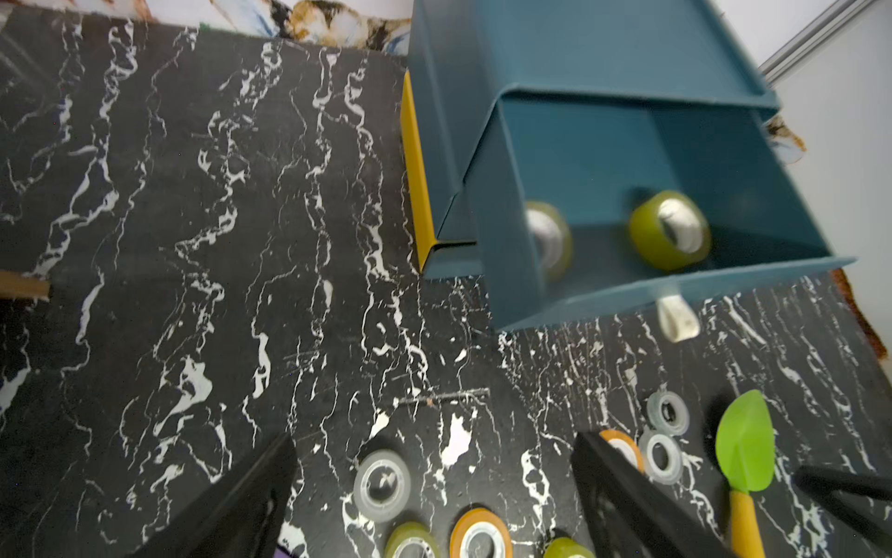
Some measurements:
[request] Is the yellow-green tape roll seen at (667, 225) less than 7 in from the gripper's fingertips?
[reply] no
